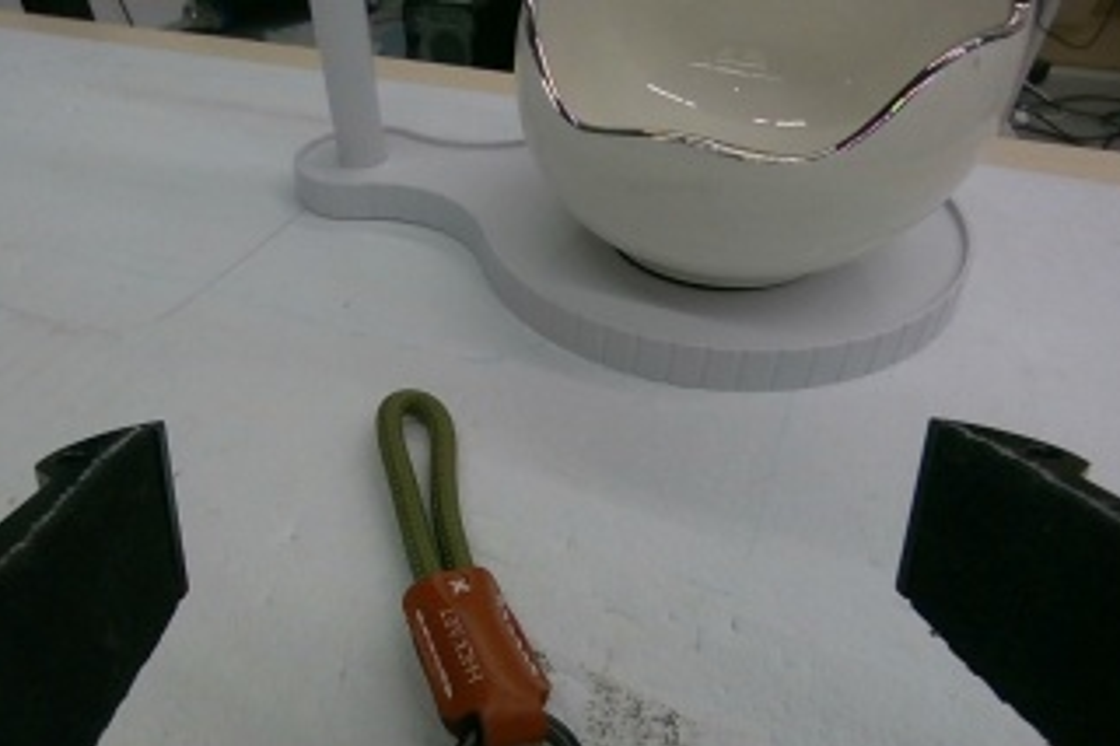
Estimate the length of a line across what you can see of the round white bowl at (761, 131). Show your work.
Actual size ≈ 11.7 cm
Opposite edges: (530, 143), (981, 143)
Size in the image = 981 - 530 = 451 px
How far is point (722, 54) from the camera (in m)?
0.264
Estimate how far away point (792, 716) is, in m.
0.153
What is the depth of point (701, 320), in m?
0.227
